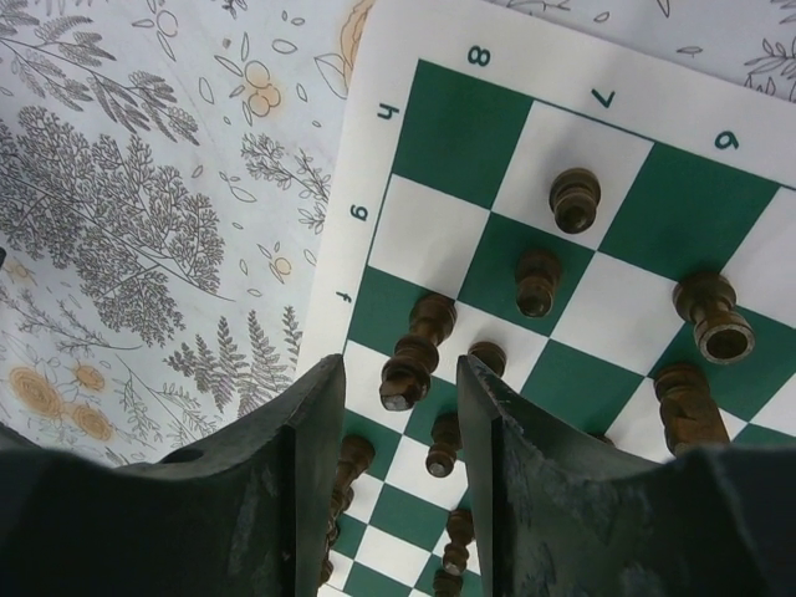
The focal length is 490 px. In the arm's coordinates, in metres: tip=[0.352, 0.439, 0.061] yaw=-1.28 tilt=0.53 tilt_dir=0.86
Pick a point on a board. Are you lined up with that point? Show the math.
Board: pixel (476, 100)
Where the gripper would land: (397, 366)
Offset right in the picture ≈ 0.014 m
Offset up in the picture ≈ 0.074 m
Picture right, in the arm's axes = (cos(yaw), sin(yaw)) = (cos(-1.28), sin(-1.28)) = (0.287, -0.958)
Picture up, in the arm's axes = (-sin(yaw), cos(yaw)) = (0.958, 0.287)
Move = offset right × picture right + offset up × picture up = 0.014 × (0.287, -0.958) + 0.074 × (0.958, 0.287) = (0.075, 0.008) m
Target = tip + move = (0.352, 0.439) + (0.075, 0.008) = (0.427, 0.447) m
Distance to move = √(0.075² + 0.008²) = 0.075 m
Lined up (within 0.02 m)? 0.075 ≥ 0.02, so no
